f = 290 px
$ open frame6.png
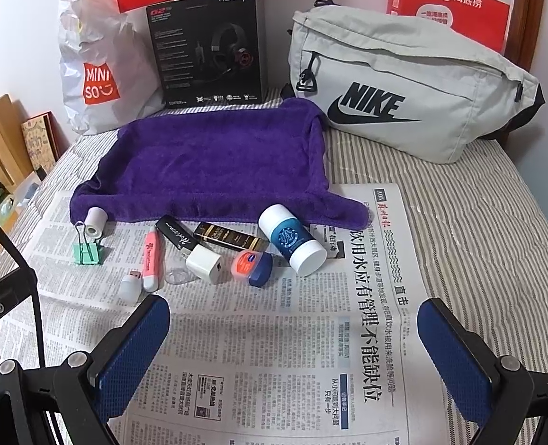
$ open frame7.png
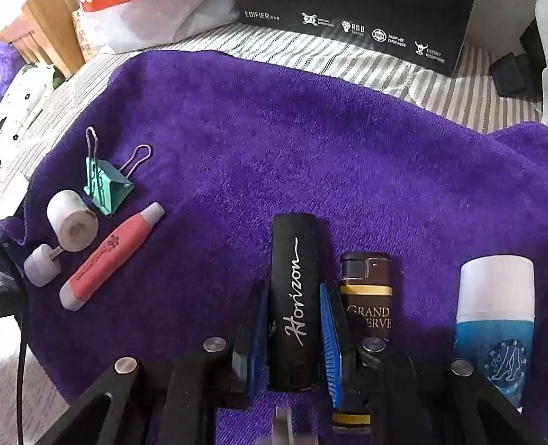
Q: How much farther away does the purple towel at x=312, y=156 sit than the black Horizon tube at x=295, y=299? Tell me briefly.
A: The purple towel at x=312, y=156 is farther by 4.1 cm.
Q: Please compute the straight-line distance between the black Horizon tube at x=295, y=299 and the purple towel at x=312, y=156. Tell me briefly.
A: It comes to 8.0 cm.
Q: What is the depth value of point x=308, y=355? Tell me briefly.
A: Close to 10.7 cm.
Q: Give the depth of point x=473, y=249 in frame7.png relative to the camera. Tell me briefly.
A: Maybe 12.0 cm.
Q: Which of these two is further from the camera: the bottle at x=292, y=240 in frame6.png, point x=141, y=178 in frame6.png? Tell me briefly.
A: That would be point x=141, y=178 in frame6.png.
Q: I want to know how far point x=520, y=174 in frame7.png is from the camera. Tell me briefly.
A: 10.3 cm.
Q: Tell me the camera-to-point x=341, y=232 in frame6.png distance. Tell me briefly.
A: It's roughly 31.8 cm from the lens.
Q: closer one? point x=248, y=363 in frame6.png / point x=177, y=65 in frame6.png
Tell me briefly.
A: It looks like point x=248, y=363 in frame6.png is nearer.
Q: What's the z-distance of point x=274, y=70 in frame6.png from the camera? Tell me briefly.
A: Its depth is about 57.1 cm.
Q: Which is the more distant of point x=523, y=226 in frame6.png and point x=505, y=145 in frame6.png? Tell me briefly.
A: That's point x=505, y=145 in frame6.png.
